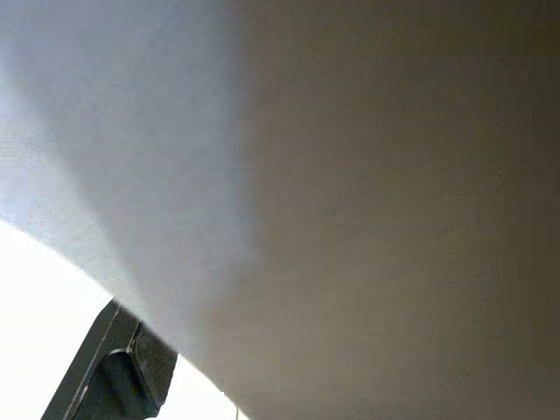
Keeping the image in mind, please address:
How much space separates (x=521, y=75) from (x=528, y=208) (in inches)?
1.18

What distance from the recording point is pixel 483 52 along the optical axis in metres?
0.083

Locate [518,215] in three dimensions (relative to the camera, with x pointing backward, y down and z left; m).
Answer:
(-0.082, 0.001, -0.054)

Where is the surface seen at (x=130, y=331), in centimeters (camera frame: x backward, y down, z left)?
(-7.7, 2.6, 3.2)

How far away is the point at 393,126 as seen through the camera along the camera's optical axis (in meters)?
0.093

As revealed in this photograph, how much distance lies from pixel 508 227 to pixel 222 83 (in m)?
0.093

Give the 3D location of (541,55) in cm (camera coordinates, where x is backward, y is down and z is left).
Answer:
(-7.8, -3.4, -5.7)

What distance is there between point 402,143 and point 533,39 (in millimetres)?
35

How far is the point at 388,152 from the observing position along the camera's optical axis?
94 millimetres

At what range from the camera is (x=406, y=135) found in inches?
3.60

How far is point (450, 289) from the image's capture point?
0.122 metres

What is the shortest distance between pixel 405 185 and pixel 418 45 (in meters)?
0.035

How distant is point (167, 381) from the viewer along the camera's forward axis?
0.090m

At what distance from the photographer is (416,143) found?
9.1 centimetres

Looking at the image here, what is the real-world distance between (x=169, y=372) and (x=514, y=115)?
103mm

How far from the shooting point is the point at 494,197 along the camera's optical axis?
0.274 ft

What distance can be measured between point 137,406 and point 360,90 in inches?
3.76

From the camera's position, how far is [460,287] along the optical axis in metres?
0.121
